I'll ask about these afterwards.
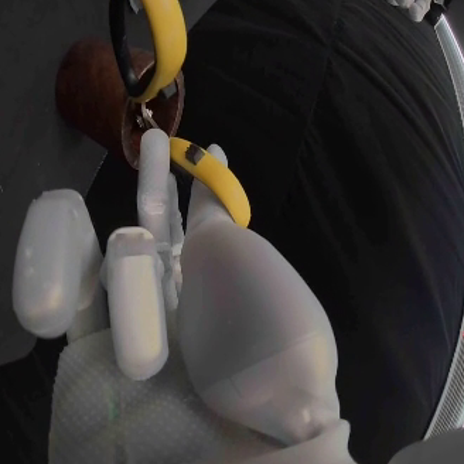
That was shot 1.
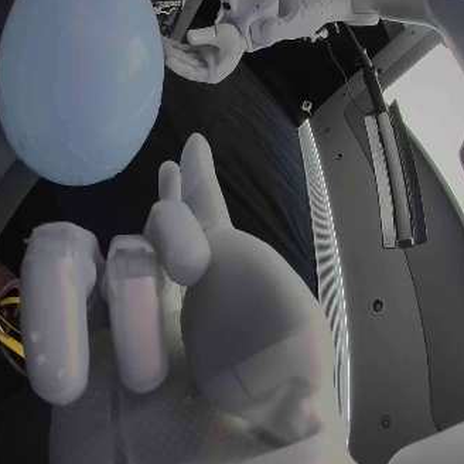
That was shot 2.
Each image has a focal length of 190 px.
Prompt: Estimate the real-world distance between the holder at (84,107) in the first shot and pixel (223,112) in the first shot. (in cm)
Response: Roughly 57.7 cm in a straight line.

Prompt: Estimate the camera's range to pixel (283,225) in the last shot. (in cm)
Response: The depth is 151.6 cm.

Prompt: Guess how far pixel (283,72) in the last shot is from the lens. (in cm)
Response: Roughly 230.0 cm.

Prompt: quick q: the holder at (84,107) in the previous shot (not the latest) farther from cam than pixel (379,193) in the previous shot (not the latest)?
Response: no

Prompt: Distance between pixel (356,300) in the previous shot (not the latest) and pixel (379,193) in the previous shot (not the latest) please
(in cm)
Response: I get 35.9 cm.

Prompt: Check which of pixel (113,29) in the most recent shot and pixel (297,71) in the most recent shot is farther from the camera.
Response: Probably pixel (297,71) in the most recent shot.

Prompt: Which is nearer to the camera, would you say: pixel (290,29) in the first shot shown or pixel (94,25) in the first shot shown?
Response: Pixel (94,25) in the first shot shown is closest.

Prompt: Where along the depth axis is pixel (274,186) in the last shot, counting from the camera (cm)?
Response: 161.6 cm.

